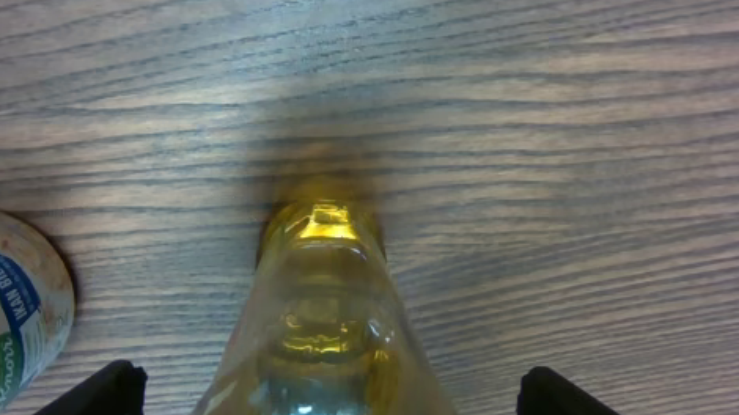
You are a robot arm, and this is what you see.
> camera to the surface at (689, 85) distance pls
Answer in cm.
That's 19.0 cm.
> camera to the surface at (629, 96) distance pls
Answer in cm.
That's 18.8 cm.
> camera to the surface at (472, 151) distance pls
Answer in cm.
That's 18.7 cm.
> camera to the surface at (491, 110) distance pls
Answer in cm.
That's 18.5 cm.
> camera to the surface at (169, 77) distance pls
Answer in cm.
That's 17.1 cm.
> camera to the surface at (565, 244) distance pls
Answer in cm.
That's 19.7 cm.
